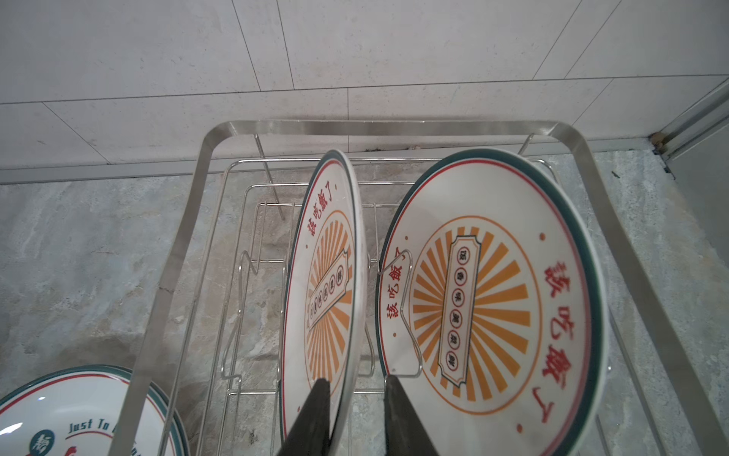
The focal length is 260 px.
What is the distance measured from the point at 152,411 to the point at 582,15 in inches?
19.75

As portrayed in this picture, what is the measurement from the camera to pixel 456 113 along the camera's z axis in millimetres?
325

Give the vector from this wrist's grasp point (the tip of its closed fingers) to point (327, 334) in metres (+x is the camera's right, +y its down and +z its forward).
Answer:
(-0.012, -0.003, 0.053)

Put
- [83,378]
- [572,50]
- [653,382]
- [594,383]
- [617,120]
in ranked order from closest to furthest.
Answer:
[594,383] < [83,378] < [653,382] < [572,50] < [617,120]

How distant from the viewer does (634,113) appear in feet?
1.118

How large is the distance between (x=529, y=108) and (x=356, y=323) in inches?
14.92

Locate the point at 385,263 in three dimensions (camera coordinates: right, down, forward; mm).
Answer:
(33, 17, 243)

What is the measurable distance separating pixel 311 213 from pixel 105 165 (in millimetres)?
335

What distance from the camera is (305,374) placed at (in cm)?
17.4

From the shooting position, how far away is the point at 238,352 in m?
0.248

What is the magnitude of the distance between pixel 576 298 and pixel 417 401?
0.416ft

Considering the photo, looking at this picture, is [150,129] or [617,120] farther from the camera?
[617,120]

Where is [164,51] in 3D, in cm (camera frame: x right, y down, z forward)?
(-17.7, -17.4, 24.5)

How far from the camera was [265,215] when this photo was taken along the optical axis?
0.302 m

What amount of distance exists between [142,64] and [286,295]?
258mm

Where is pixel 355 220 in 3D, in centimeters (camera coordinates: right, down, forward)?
(0.2, -0.9, 9.8)

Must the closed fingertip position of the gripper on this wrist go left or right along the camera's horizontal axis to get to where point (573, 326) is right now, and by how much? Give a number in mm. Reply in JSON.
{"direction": "right", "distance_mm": 87}

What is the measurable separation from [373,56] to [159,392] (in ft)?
1.146

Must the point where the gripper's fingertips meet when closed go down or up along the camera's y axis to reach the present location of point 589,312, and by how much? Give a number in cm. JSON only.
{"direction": "up", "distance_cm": 2.8}

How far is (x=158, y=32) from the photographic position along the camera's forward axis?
23.1cm

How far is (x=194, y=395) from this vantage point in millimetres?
235

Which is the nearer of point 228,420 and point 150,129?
point 228,420

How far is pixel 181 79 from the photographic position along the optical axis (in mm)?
269

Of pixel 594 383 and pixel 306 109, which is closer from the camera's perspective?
pixel 594 383

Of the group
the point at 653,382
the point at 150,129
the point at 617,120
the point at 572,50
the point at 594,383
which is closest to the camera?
the point at 594,383

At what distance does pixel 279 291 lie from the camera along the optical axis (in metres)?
0.271

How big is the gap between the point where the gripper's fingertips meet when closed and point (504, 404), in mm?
86
